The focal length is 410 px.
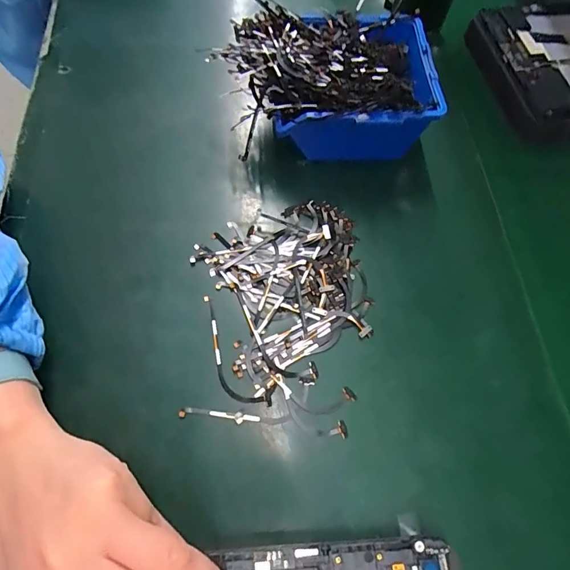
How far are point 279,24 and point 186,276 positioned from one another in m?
0.22

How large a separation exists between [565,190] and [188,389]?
37.1 centimetres

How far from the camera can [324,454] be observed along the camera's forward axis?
264 millimetres

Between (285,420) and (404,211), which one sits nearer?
(285,420)

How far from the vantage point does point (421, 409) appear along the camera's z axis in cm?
27.6

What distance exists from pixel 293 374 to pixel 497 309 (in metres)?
0.17

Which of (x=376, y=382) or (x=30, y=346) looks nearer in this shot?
(x=30, y=346)

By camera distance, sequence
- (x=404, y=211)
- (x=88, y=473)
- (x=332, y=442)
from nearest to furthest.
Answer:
(x=88, y=473)
(x=332, y=442)
(x=404, y=211)

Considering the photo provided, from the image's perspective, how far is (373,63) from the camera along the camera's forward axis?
1.110ft

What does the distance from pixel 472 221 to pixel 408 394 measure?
165 mm

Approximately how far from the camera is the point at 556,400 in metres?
0.29

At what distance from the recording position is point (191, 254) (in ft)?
1.04

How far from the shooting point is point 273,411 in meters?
0.27

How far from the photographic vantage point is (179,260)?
314 millimetres

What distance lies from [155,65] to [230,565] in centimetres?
41.0

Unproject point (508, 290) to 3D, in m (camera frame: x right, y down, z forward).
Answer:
(0.180, 0.005, 0.330)

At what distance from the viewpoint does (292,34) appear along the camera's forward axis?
331 mm

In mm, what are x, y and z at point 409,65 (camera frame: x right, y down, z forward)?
(107, -188, 352)

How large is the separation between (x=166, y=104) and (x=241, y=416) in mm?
285

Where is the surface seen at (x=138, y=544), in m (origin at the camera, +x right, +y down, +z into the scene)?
(-0.063, 0.112, 0.177)

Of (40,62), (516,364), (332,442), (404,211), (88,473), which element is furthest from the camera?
(40,62)

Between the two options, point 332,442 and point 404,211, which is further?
point 404,211

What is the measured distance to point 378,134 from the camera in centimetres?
31.6
